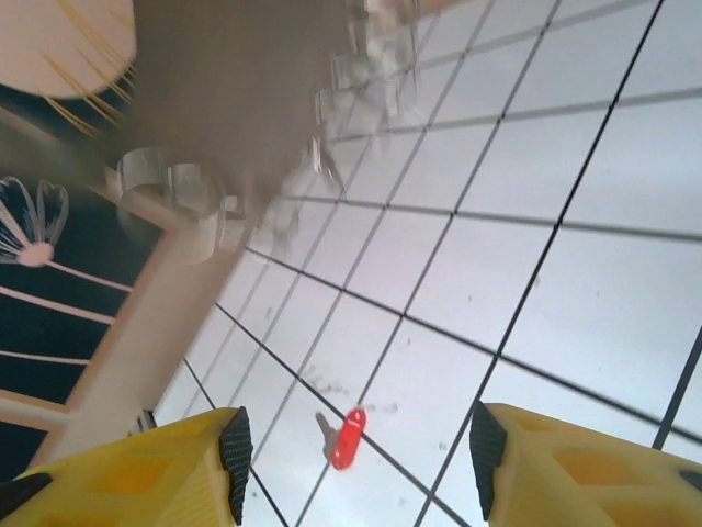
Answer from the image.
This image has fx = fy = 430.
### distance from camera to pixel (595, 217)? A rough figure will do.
0.28 m

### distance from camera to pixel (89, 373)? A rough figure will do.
0.67 m

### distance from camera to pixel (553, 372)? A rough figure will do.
0.25 m

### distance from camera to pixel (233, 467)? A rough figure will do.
0.08 m

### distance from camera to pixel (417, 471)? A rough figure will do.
0.29 m

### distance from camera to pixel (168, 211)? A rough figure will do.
0.69 m

